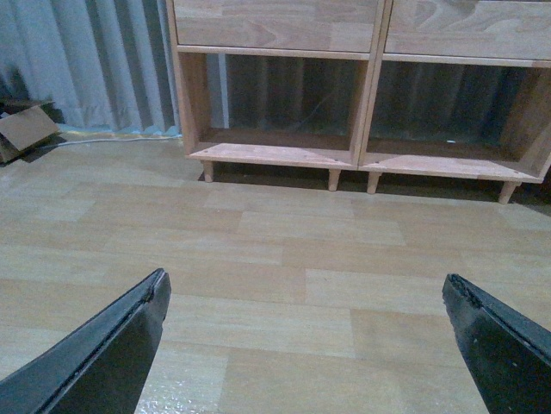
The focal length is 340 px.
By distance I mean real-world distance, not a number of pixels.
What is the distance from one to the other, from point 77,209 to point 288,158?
0.716m

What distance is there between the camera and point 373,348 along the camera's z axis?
68.9 cm

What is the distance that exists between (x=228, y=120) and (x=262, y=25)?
0.588m

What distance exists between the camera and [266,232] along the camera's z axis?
1.008m

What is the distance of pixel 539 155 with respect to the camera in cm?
114.2

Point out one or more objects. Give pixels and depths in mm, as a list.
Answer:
- floor [283,241]: 970 mm

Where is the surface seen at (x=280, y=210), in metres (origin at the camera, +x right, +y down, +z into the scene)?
(0.016, -0.005, 1.115)

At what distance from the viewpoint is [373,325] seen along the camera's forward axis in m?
0.737

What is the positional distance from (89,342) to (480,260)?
1.038 meters

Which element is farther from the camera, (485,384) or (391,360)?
(391,360)

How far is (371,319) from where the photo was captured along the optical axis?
750mm

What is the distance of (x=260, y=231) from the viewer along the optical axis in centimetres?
101.1

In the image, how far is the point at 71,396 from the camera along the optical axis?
0.061m

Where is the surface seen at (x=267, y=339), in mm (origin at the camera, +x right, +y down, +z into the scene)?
(-16, 261, 701)

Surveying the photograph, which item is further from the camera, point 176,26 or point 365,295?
point 176,26

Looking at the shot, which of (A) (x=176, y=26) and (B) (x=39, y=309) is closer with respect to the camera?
(B) (x=39, y=309)

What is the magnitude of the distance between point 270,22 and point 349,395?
38.23 inches

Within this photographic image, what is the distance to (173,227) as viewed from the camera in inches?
39.96
